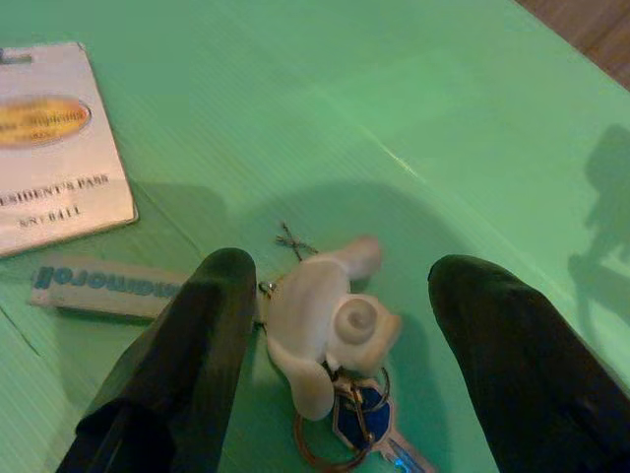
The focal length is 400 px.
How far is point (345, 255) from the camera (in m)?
0.127
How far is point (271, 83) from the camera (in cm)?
16.8
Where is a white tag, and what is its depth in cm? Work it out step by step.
Location: (66, 281)
Opposite edges: (106, 311), (112, 262)
Size in the image = √((112 − 106)² + (311 − 262)²) = 49 px
Physical size ≈ 1.4 cm
Depth = focal length × physical size / size in the image = 400 × 1.4 / 49 = 11.4 cm
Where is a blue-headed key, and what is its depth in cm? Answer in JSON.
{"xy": [397, 450], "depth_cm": 11.9}
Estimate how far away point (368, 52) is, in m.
0.187
